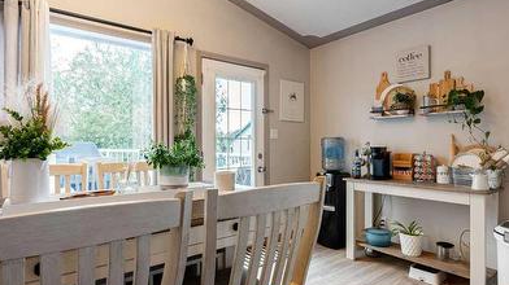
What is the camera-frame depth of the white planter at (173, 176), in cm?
166.0
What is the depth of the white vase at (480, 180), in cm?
227.7
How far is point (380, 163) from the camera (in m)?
2.996
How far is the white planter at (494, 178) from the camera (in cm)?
232.0
